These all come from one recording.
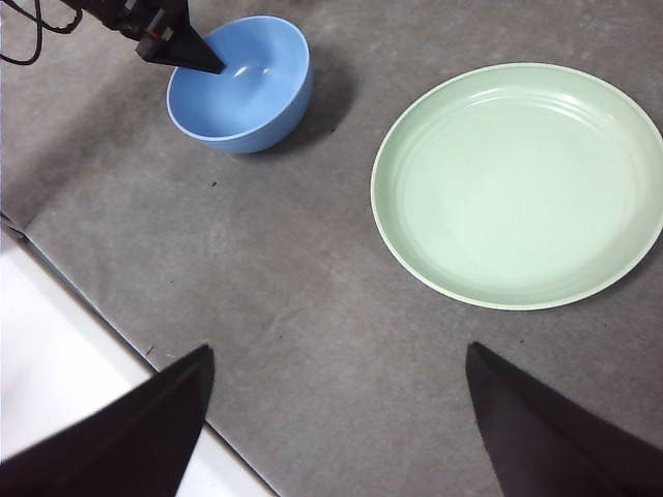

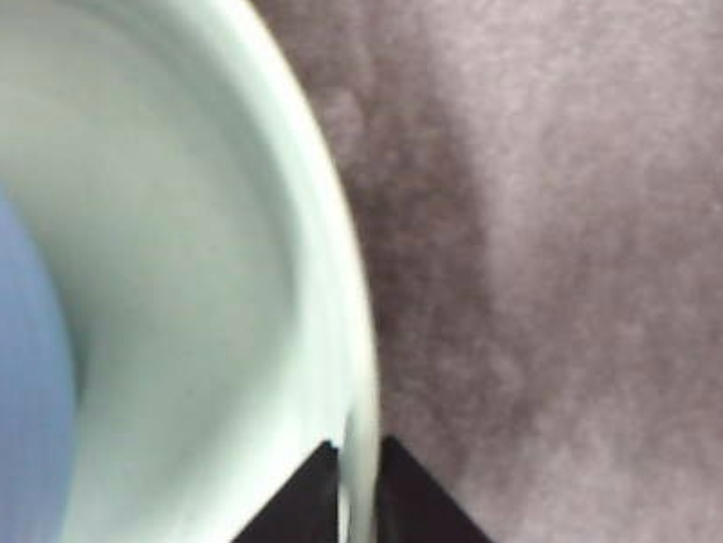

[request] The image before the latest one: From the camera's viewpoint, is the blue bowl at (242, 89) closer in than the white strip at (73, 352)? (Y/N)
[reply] N.
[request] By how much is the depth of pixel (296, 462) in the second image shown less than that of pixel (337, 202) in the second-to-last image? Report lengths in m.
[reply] 0.256 m.
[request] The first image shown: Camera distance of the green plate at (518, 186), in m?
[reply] 0.352 m.
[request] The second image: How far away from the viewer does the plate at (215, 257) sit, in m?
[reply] 0.146 m.
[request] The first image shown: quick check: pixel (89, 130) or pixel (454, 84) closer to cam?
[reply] Pixel (454, 84).
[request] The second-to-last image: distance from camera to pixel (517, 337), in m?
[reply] 0.313 m.
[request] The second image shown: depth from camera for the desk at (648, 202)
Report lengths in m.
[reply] 0.128 m.
